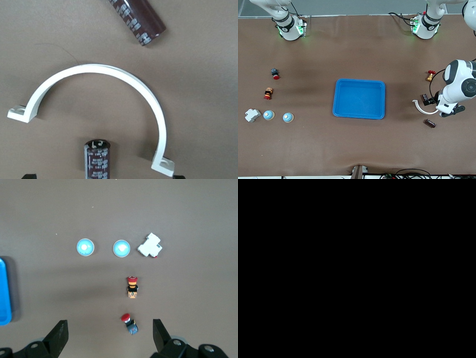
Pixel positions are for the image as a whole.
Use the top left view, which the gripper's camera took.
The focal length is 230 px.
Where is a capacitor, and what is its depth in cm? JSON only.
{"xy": [96, 161], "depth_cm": 25.7}
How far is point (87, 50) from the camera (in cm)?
25.4
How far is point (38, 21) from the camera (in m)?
0.250
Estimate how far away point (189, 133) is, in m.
0.269
